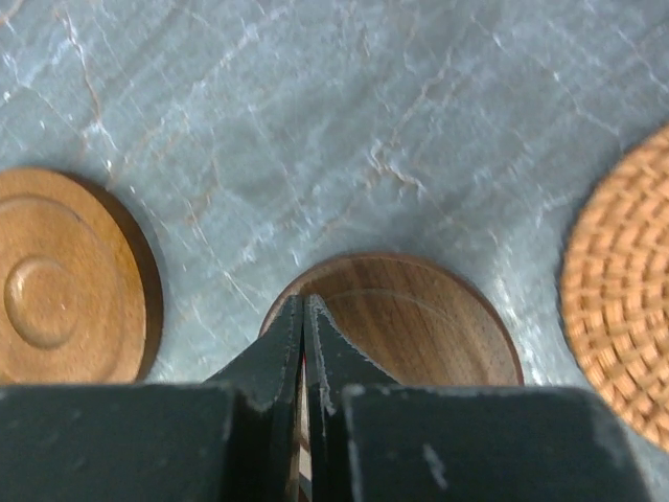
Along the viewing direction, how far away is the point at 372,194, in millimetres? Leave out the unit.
151
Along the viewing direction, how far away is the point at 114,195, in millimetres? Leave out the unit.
174
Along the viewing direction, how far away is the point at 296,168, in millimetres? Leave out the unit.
156
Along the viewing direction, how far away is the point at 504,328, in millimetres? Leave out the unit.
140
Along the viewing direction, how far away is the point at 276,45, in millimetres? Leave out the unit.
153
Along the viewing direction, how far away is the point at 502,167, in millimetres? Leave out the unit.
141
